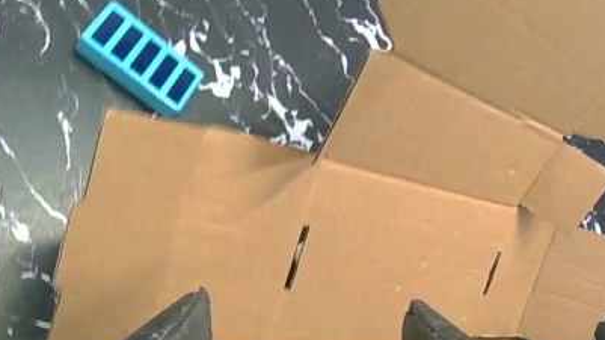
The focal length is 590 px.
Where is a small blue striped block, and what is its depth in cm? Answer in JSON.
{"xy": [118, 43], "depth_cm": 28.9}
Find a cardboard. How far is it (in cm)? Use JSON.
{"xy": [444, 194], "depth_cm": 30.8}
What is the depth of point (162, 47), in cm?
30.0
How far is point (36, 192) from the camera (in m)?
0.27
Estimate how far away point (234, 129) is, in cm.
33.1
